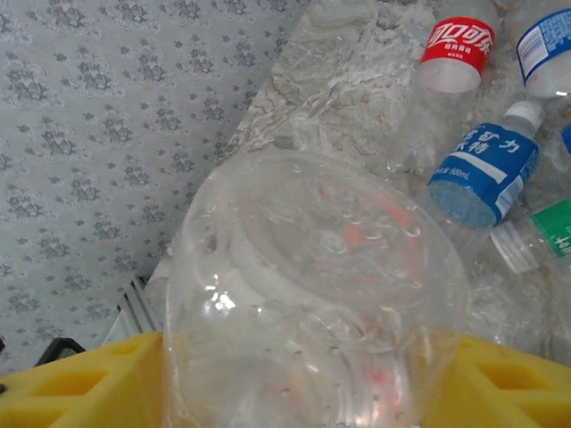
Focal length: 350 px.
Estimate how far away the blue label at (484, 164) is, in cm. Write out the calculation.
Physical span ≈ 6.0 cm
Edges: (455, 148), (522, 186)
Apparent span = √((522 - 455)² + (186 - 148)²) = 77 px
Depth = focal length · physical span / apparent span = 350 · 6.0 / 77 = 27.3 cm
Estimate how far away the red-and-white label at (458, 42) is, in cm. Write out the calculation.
Physical span ≈ 5.9 cm
Edges: (430, 37), (491, 48)
Apparent span = √((491 - 430)² + (48 - 37)²) = 62 px
Depth = focal length · physical span / apparent span = 350 · 5.9 / 62 = 33.3 cm
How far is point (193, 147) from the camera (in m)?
0.66
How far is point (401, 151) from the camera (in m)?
0.39
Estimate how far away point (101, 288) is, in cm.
68.0
